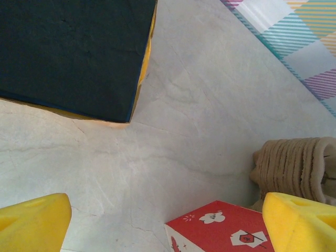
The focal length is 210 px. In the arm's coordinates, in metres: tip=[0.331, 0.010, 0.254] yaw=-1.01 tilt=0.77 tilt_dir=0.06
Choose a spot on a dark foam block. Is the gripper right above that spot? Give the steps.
Dark foam block: pixel (74, 52)
Spot straight below the gripper: (97, 179)
Gap right in the picture ≈ -0.047 m
Gap up in the picture ≈ 0.168 m
Picture right, in the arm's axes = (cos(yaw), sin(yaw)) = (cos(-1.01), sin(-1.01)) = (0.532, -0.847)
Picture up, in the arm's axes = (-sin(yaw), cos(yaw)) = (0.847, 0.532)
Move = gap right × picture right + gap up × picture up = -0.047 × (0.532, -0.847) + 0.168 × (0.847, 0.532) = (0.117, 0.129) m
Goal = tip + move = (0.331, 0.010) + (0.117, 0.129) = (0.448, 0.139) m
Distance to move = √(0.117² + 0.129²) = 0.174 m
Lined up (within 0.02 m)? 0.174 ≥ 0.02, so no
